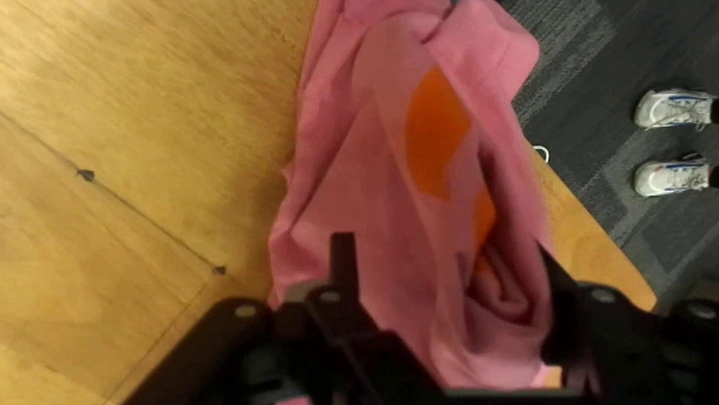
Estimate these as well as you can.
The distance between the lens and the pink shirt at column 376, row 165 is 19.8 centimeters.
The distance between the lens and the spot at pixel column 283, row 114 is 23.4 centimeters.
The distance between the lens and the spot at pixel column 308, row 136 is 21.8 centimeters.
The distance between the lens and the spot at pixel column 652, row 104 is 142.8 centimeters.
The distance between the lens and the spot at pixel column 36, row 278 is 21.6 centimeters.
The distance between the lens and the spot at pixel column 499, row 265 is 15.5 centimeters.
